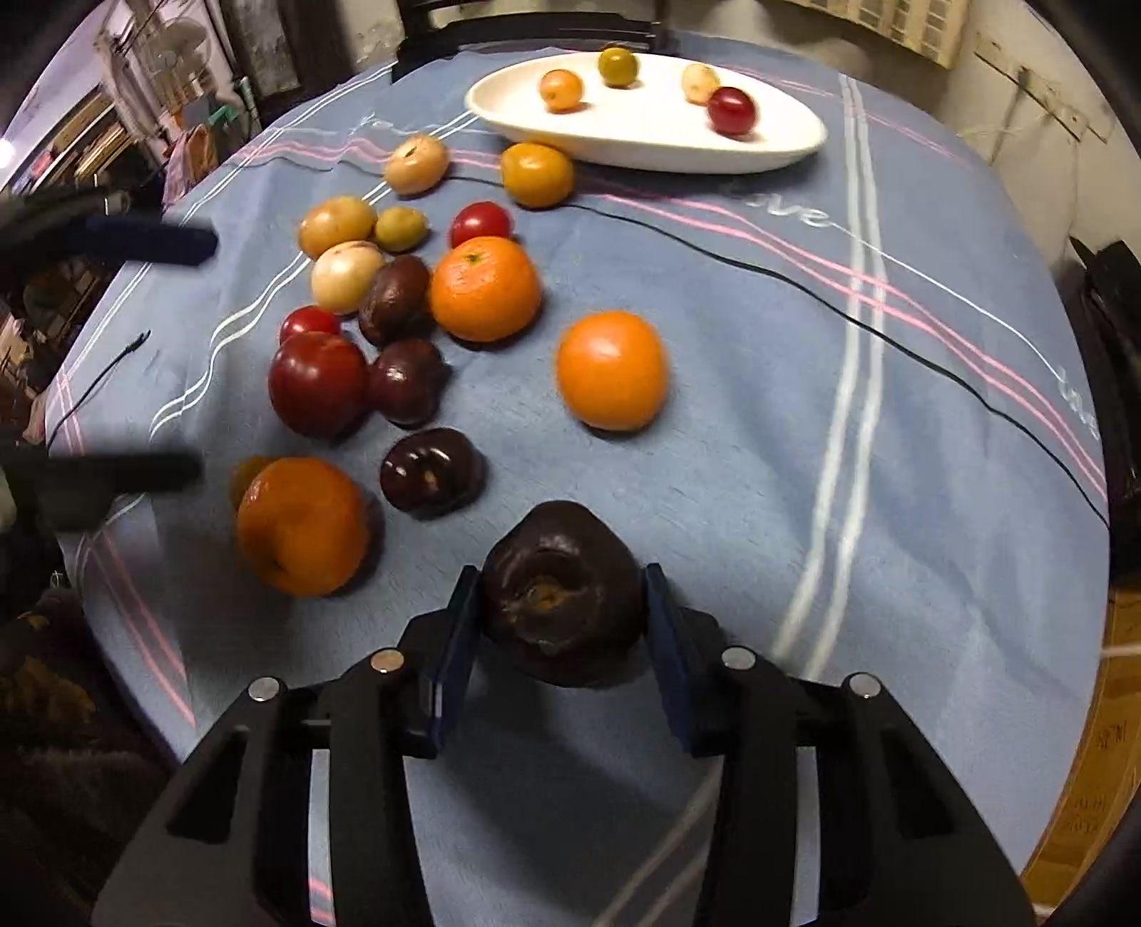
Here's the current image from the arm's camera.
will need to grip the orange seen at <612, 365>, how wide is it 0.035 m
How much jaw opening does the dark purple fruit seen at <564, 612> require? 0.045 m
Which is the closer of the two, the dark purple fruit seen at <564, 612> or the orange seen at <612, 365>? The dark purple fruit
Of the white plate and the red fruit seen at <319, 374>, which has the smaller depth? The red fruit
